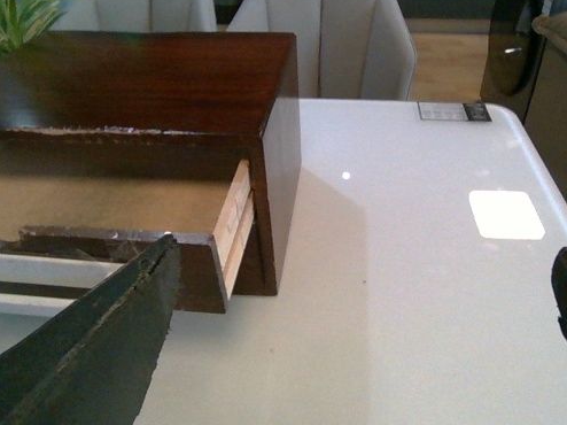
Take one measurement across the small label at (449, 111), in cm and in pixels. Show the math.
Physical size ≈ 13.1 cm
Endpoints: (419, 111), (487, 111)
Size in the image = 487 − 419 = 68 px
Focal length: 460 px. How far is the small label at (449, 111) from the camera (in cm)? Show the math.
Distance from the camera = focal length × physical size / size in the image = 460 × 13.1 / 68 = 88.6 cm
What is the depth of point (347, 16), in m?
1.130
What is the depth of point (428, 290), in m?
0.528
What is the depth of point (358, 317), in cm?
49.3
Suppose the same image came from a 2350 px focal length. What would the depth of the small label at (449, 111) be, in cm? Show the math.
Distance from the camera = focal length × physical size / size in the image = 2350 × 13.1 / 68 = 452.7 cm
